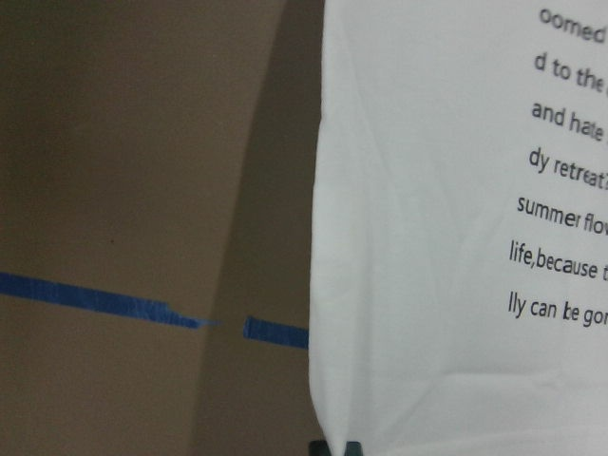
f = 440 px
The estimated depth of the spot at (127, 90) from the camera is 0.20 metres.
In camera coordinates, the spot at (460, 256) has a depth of 0.23 metres.
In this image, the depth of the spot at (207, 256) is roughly 0.21 metres.
